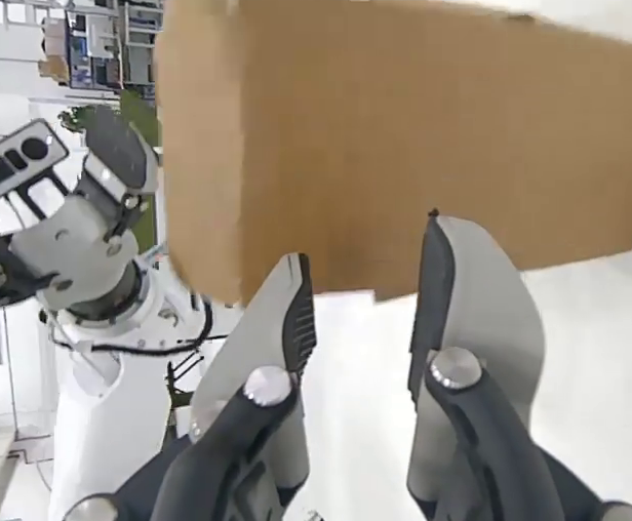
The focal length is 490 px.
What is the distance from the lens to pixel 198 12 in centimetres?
10.9

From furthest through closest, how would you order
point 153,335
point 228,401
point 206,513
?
point 153,335 > point 228,401 > point 206,513

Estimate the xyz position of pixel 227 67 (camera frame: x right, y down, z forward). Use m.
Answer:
(-0.019, -0.042, 0.108)

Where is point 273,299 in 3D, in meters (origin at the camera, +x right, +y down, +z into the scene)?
(-0.009, 0.008, 0.108)

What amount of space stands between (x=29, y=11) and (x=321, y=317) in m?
5.460

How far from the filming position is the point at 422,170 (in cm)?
13.0

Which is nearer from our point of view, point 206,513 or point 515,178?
point 206,513

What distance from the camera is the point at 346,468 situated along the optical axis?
50.1 cm

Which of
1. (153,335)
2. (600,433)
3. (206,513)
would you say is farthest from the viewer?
(153,335)

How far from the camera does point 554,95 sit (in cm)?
13.3

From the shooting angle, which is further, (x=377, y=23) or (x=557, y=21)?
(x=557, y=21)

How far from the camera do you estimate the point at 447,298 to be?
0.096 metres

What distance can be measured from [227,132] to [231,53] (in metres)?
0.018

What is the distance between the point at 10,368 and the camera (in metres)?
5.924

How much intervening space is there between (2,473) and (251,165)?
22.406ft

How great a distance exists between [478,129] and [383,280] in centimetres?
5.0

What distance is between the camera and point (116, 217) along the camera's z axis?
326mm

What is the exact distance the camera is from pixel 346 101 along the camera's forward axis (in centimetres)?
11.7

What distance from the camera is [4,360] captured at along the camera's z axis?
5.904 metres

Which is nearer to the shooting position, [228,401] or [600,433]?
[228,401]

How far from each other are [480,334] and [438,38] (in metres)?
0.074

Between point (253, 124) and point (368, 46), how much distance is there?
0.106 feet

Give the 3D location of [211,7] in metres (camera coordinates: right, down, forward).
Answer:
(-0.022, -0.054, 0.105)
